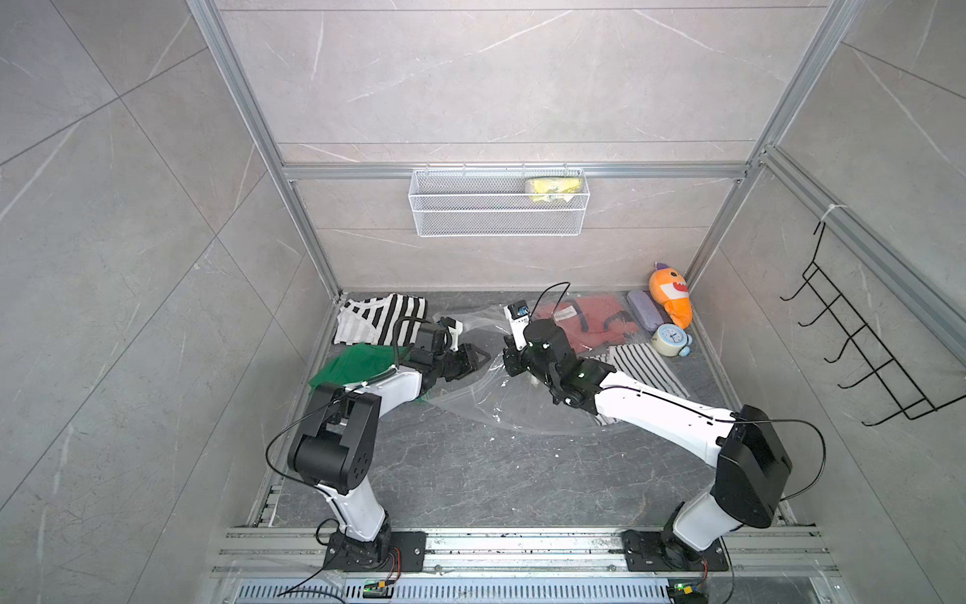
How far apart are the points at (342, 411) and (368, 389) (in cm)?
4.8
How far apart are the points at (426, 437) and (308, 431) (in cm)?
44.7
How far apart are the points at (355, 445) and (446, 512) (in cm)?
41.7
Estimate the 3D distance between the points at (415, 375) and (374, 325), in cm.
50.6
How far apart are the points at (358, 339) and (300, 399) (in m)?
0.228
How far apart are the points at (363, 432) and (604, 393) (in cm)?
35.2
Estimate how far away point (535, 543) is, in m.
0.762
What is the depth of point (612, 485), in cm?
83.8
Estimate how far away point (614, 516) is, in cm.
79.6
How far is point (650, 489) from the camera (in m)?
0.831
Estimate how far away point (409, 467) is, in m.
0.863
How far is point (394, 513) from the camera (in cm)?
80.1
